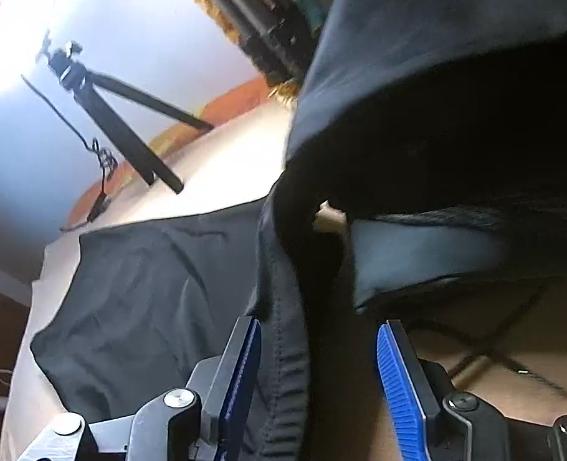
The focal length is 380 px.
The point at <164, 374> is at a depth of 0.269 metres.
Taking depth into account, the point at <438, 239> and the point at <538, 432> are 0.085 metres apart.
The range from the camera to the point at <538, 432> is 0.061 metres.
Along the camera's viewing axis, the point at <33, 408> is 0.451 metres out.
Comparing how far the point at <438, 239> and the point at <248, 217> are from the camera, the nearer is the point at <438, 239>.
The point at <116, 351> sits 0.330 metres from the camera.
